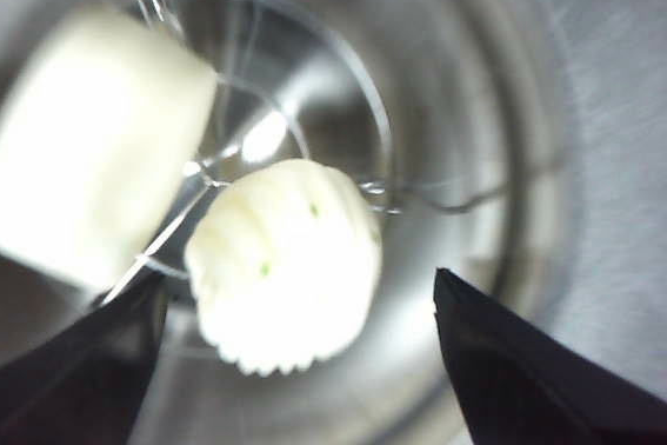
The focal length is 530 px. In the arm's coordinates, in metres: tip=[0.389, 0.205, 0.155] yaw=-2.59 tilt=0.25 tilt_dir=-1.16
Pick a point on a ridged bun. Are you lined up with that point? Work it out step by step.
Ridged bun: at (284, 263)
Spot straight below the gripper: (303, 280)
Offset right in the image ≈ -0.005 m
Offset up in the image ≈ 0.004 m
Image right, in the arm's axes = (cos(yaw), sin(yaw)) = (cos(-2.59), sin(-2.59)) = (-0.852, -0.524)
Image up, in the arm's axes = (-sin(yaw), cos(yaw)) = (0.524, -0.852)
Move = offset right × image right + offset up × image up = -0.005 × (-0.852, -0.524) + 0.004 × (0.524, -0.852) = (0.006, -0.001) m
Target = tip + move = (0.389, 0.205) + (0.006, -0.001) = (0.395, 0.204) m
Distance to move = √(0.006² + (-0.001)²) = 0.006 m
Lined up (within 0.02 m)? 0.006 < 0.02, so yes
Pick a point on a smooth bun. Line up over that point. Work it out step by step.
Smooth bun: at (91, 144)
Spot straight below the gripper: (303, 280)
Offset right in the image ≈ -0.046 m
Offset up in the image ≈ 0.033 m
Image right, in the arm's axes = (cos(yaw), sin(yaw)) = (cos(-2.59), sin(-2.59)) = (-0.852, -0.524)
Image up, in the arm's axes = (-sin(yaw), cos(yaw)) = (0.524, -0.852)
Move = offset right × image right + offset up × image up = -0.046 × (-0.852, -0.524) + 0.033 × (0.524, -0.852) = (0.056, -0.004) m
Target = tip + move = (0.389, 0.205) + (0.056, -0.004) = (0.445, 0.201) m
Distance to move = √(0.056² + (-0.004)²) = 0.056 m
Lined up already (within 0.02 m)? 0.056 ≥ 0.02, so no
